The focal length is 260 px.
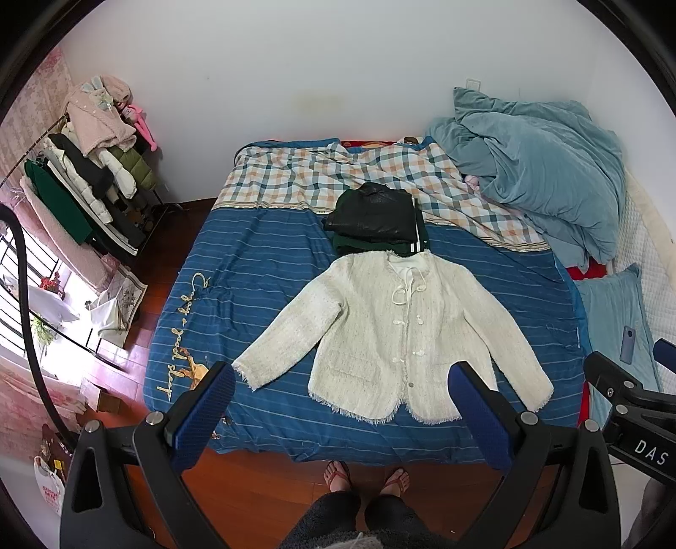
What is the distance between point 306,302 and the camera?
28.68 inches

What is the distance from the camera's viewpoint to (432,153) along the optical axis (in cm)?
92.4

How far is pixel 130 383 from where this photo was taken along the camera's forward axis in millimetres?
1049

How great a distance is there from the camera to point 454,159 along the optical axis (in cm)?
87.8

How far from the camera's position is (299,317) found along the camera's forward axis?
70.8 centimetres

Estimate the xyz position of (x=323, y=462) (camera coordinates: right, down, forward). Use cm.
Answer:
(-5.5, 69.2, 84.9)

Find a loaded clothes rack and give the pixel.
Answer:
(84,169)

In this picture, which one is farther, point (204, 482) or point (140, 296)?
point (140, 296)

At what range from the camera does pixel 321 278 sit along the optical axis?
2.516 feet

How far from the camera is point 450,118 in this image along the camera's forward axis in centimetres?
92.7

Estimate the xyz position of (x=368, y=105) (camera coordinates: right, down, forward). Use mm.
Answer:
(146, -861, 990)

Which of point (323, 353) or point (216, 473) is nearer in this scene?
point (323, 353)

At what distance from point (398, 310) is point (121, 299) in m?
1.61

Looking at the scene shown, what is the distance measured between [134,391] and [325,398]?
1238mm

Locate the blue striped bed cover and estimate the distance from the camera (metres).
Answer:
[253,262], 0.832 metres

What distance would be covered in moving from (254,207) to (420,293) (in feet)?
2.31

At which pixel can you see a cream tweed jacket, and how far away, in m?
(397, 334), 0.667 m

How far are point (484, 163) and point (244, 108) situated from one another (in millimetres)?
1158

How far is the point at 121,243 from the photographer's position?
3.485 ft

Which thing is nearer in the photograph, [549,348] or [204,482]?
[549,348]
